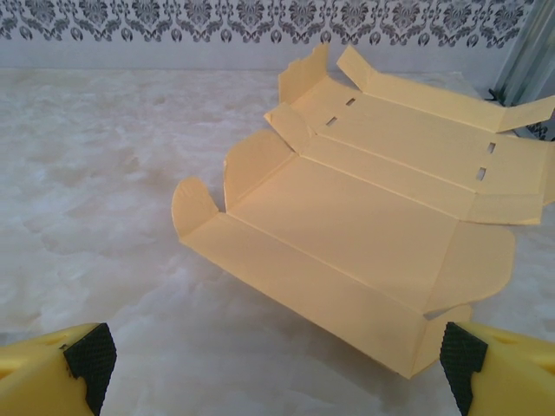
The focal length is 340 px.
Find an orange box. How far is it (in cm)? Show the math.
Position in the image: (373, 209)
Edge pixels: (268, 112), (513, 257)
Size in the image = sqrt((513 - 268)^2 + (257 - 112)^2) = 285 px
Actual size: about 22.0 cm
Distance = focal length * actual size / size in the image = 340 * 22.0 / 285 = 26.2 cm
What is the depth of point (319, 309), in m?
0.186
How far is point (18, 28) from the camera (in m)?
0.397
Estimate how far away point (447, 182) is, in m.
0.282
